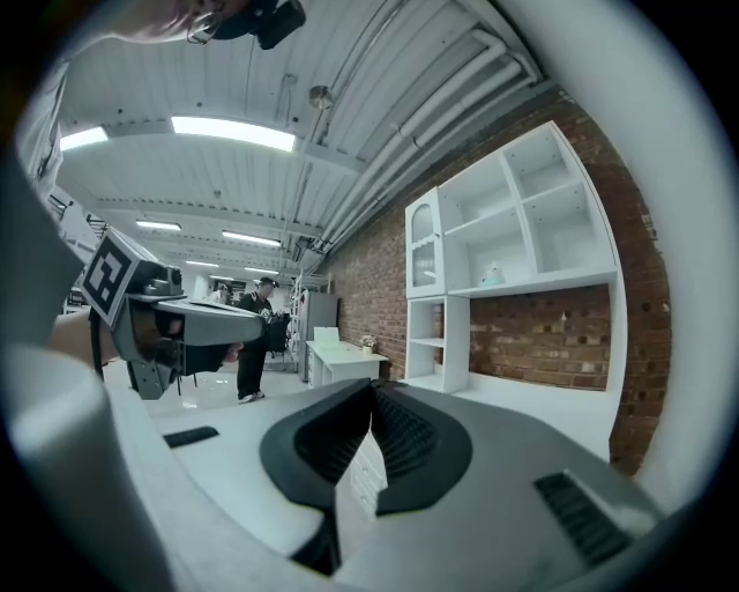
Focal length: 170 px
1. how far away is the tissue pack at pixel (x=493, y=274) from the camera in this shot
633 mm
2. how far away is pixel (x=525, y=341) from the camera in this shot
693 mm
3. how far away is pixel (x=469, y=350) from the camera in this shot
896 mm
4. how far away is pixel (x=423, y=312) from the camera in this shot
1086 mm
5. how far away is pixel (x=274, y=146) from the camera in this shot
1128 mm
6. how far away is pixel (x=413, y=263) from the camera in this shot
1045 mm
7. What's the camera's distance to pixel (x=453, y=168)?
1150 mm
